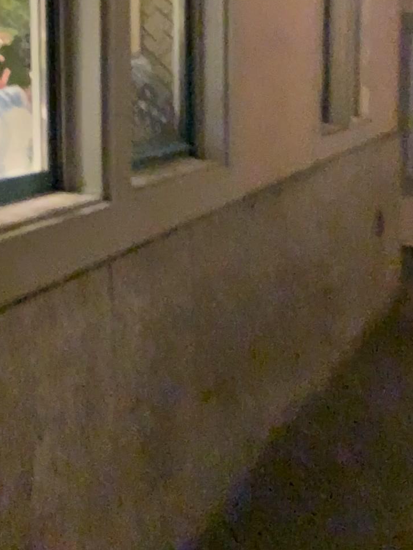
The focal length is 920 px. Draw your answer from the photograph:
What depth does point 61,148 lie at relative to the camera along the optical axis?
2339 mm

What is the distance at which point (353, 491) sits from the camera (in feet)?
12.4

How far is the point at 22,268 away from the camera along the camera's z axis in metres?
1.94

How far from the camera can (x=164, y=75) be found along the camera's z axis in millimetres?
3122

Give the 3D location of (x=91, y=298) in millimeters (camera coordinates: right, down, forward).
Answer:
(-280, 57, 2255)

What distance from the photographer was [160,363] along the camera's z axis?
271 cm

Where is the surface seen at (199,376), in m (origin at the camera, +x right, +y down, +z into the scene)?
(-0.03, 0.32, 3.03)

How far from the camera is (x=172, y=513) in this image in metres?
2.84

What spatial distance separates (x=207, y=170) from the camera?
3062mm

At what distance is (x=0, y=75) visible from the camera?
9.26 ft

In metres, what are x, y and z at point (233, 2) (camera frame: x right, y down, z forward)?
(0.10, -0.99, 3.27)

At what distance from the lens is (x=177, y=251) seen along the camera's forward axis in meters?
2.79
